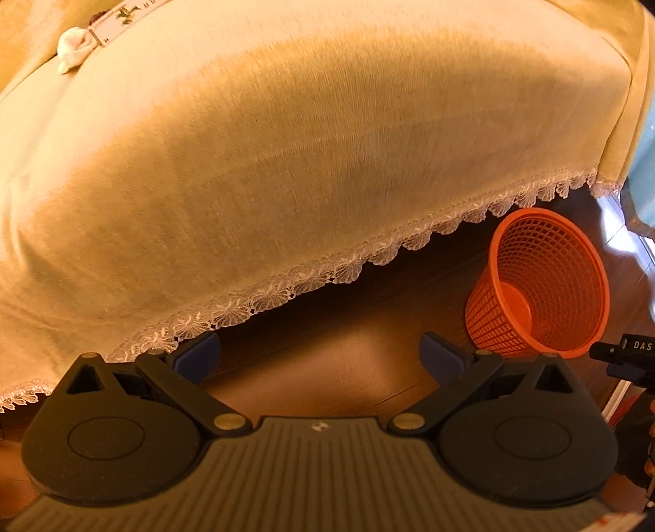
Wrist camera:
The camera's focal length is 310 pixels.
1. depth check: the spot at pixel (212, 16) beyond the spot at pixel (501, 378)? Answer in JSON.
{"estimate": true}
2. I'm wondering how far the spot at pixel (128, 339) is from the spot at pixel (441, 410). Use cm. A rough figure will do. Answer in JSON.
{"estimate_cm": 35}
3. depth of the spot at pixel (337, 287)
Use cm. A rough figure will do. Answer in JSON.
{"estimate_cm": 51}
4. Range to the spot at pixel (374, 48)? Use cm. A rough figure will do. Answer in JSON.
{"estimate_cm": 17}
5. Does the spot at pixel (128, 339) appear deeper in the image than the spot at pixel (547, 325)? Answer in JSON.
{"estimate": false}
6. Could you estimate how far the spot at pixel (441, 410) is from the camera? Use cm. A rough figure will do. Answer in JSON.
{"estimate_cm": 7}
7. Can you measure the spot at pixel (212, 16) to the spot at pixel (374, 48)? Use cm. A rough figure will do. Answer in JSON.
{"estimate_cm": 15}
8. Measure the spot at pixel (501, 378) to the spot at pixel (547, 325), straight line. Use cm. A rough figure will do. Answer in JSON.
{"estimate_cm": 46}
